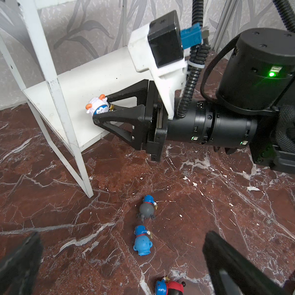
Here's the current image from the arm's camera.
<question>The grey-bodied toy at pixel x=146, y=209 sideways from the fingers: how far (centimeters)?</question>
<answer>Maybe 5.1 cm to the right.</answer>
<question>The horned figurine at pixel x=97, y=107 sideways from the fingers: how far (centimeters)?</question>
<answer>Maybe 3.3 cm to the left.</answer>
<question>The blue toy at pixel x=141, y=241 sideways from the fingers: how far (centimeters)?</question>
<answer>Maybe 3.7 cm to the right.</answer>
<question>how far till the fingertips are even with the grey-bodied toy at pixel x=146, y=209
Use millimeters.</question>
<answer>187 mm in the pointing direction.</answer>
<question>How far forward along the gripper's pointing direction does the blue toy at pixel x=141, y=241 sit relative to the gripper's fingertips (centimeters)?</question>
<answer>It's 13.7 cm.</answer>
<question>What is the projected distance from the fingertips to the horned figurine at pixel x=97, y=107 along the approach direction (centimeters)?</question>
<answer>The horned figurine at pixel x=97, y=107: 17.0 cm.</answer>
